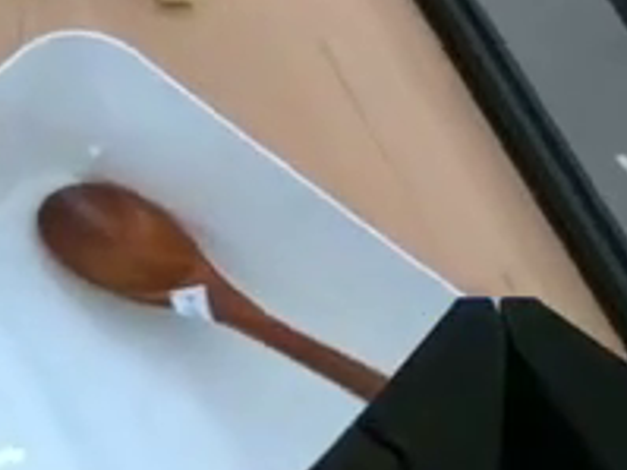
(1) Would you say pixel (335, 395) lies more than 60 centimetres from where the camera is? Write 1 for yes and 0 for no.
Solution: 0
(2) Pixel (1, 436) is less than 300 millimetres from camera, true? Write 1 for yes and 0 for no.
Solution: 0
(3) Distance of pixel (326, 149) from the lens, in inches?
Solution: 17.9
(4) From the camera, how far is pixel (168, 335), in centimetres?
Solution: 38.8
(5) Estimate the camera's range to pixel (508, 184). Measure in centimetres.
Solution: 47.8
